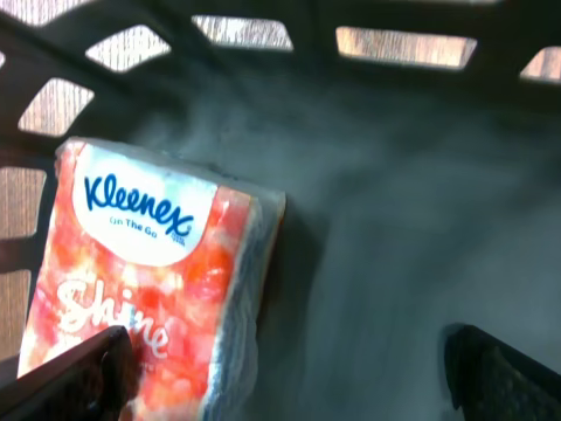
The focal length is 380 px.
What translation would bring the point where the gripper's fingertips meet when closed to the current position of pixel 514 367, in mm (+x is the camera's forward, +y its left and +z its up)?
(-25, -41, 4)

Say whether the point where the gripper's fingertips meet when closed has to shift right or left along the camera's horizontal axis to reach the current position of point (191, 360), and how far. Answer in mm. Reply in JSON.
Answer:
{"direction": "left", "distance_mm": 24}

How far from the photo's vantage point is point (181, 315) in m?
0.088

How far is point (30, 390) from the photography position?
65 millimetres

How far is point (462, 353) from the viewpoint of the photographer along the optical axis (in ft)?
0.306

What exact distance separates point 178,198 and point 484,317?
88mm

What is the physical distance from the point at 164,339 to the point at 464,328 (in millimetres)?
77

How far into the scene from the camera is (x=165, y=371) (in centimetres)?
9.0

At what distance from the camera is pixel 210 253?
86mm

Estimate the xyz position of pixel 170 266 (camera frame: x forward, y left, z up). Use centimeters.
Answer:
(8.9, 2.5, -1.3)

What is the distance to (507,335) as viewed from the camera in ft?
0.331

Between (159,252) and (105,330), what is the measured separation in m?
0.023

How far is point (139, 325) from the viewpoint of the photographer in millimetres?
91

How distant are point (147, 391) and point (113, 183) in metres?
0.050

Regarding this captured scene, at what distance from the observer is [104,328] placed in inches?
3.69

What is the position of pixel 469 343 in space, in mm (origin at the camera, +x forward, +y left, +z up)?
(89, -46, -32)

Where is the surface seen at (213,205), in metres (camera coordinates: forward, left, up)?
(0.086, 0.015, 0.001)

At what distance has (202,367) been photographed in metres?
0.088
